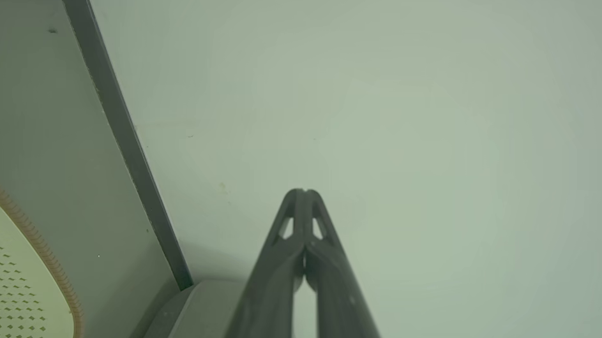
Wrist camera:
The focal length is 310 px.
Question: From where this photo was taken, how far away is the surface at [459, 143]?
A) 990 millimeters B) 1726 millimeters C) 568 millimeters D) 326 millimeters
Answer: C) 568 millimeters

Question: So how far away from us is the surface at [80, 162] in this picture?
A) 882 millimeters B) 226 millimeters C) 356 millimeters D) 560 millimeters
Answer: D) 560 millimeters

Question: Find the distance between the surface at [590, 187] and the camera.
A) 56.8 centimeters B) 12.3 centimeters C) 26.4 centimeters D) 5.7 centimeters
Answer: A) 56.8 centimeters

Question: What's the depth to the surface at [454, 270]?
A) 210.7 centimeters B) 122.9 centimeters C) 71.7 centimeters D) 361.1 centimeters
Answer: C) 71.7 centimeters

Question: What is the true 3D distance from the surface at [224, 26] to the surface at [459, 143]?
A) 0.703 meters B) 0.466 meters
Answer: B) 0.466 meters

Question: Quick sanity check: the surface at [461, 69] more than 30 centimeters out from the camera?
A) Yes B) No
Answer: A) Yes

